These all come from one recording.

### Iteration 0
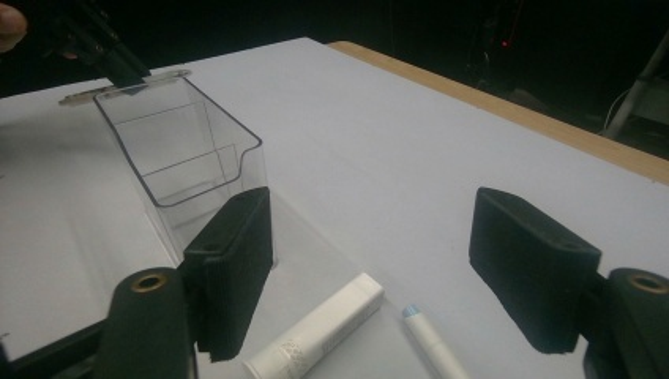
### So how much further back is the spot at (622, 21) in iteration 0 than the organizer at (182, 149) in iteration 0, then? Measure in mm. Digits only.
1234

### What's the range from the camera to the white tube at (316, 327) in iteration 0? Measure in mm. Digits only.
187


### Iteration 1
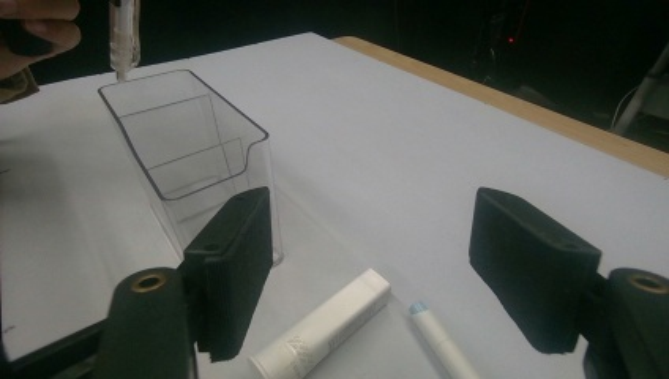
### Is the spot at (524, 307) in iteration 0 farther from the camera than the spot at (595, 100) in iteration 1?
No.

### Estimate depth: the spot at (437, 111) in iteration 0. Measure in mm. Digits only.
444


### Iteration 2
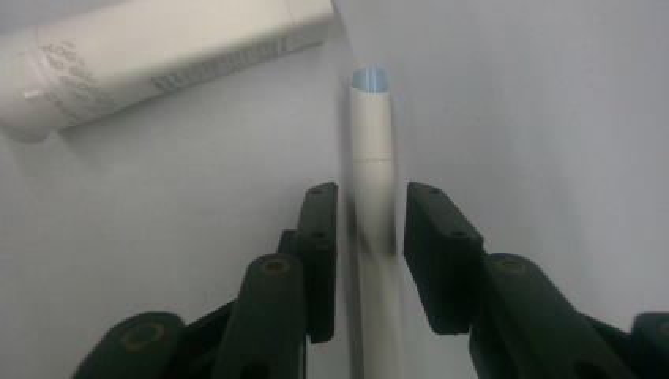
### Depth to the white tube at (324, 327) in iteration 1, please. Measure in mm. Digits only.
184

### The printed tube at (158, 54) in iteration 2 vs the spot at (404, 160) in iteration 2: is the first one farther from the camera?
No.

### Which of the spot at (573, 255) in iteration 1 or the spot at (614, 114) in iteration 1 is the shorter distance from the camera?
spot at (573, 255) in iteration 1

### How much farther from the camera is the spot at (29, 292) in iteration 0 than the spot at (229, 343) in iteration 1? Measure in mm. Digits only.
157

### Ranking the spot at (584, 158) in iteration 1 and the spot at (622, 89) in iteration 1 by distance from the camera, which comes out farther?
spot at (622, 89) in iteration 1

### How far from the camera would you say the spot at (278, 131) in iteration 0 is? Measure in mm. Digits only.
399

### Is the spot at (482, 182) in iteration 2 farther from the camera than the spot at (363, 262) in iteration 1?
No.

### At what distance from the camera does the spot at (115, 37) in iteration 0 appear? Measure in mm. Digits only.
334

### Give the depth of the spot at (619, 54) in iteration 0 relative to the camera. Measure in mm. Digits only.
1527

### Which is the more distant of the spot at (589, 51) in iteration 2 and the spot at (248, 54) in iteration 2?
spot at (589, 51) in iteration 2

